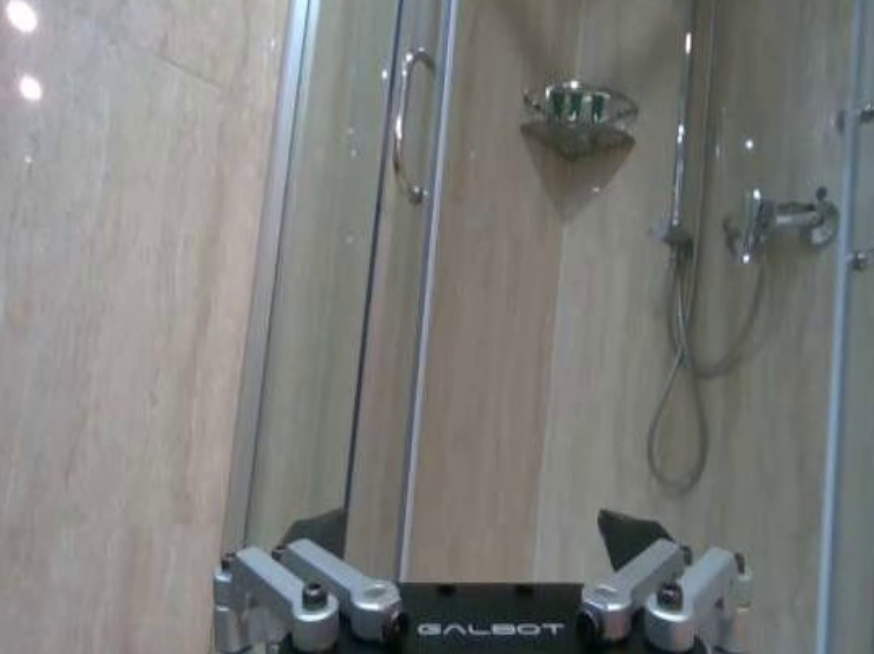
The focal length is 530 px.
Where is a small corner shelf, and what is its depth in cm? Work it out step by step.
Location: (578, 116)
Edge pixels: (528, 120), (633, 120)
Span in the image = 633 - 528 = 105 px
Actual span ~ 27.5 cm
Distance = focal length * actual span / span in the image = 530 * 27.5 / 105 = 138.8 cm
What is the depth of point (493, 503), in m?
1.37
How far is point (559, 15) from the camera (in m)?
1.53
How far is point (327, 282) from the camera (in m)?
1.08
